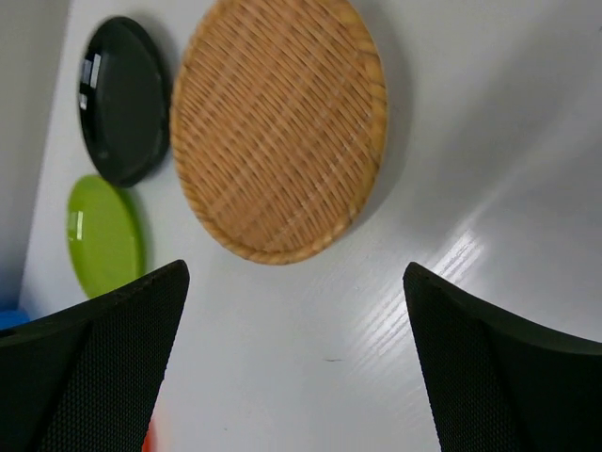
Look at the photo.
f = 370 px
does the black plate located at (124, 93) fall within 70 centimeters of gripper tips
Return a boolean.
true

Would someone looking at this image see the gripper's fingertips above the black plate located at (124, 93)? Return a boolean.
false

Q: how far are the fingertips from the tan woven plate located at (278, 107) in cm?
around 13.0 centimeters

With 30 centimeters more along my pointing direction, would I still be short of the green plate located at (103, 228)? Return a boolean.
false

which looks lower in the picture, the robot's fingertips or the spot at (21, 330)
the spot at (21, 330)

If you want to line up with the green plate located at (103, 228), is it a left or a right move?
left

